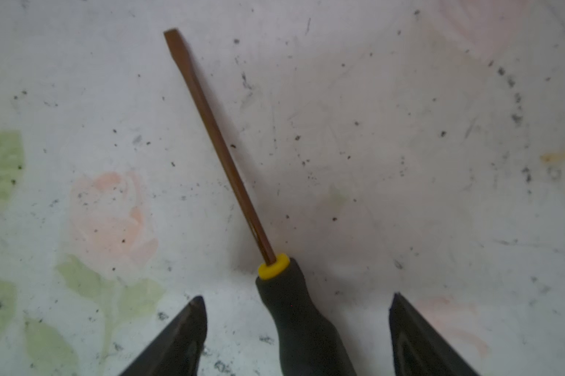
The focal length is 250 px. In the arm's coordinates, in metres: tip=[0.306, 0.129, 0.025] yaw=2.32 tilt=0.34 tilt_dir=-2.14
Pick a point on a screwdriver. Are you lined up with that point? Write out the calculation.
Screwdriver: pixel (313, 352)
Going straight down, the gripper lands at: (300, 300)
Error right in the image ≈ 0.006 m
Error up in the image ≈ -0.017 m
Image right, in the arm's axes = (cos(yaw), sin(yaw)) = (cos(2.32), sin(2.32)) = (-0.681, 0.732)
Image up, in the arm's axes = (-sin(yaw), cos(yaw)) = (-0.732, -0.681)
Move = error right × image right + error up × image up = 0.006 × (-0.681, 0.732) + (-0.017) × (-0.732, -0.681) = (0.008, 0.016) m
Goal = tip + move = (0.306, 0.129) + (0.008, 0.016) = (0.314, 0.145) m
Length of the move = √(0.008² + 0.016²) = 0.018 m
Lined up (within 0.02 m)? 0.018 < 0.02, so yes
